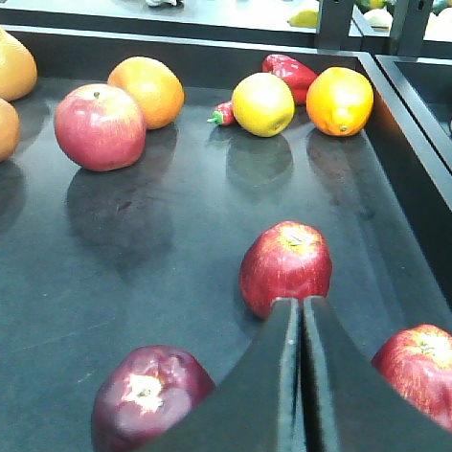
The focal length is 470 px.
Prompt: If this photo were flipped upside down, would the red apple appear below the lemon?
[A] yes
[B] no
Response: B

Prompt: If the red apple were pushed sideways toward the image's nearest edge, would it go left or right?
[A] left
[B] right
Response: B

Prompt: Would it be wrong to deny that the red apple is to the right of the lemon, from the camera's perspective?
[A] yes
[B] no
Response: A

Prompt: With two side-by-side cameras at this spot, which would have the smaller pixel offset between views: the red apple or the lemon?
[A] the red apple
[B] the lemon
Response: B

Prompt: If the photo is revealed on screen with a downward wipe, which of the red apple or the red pepper at (x=297, y=76) shows up first?
[A] the red pepper
[B] the red apple
Response: A

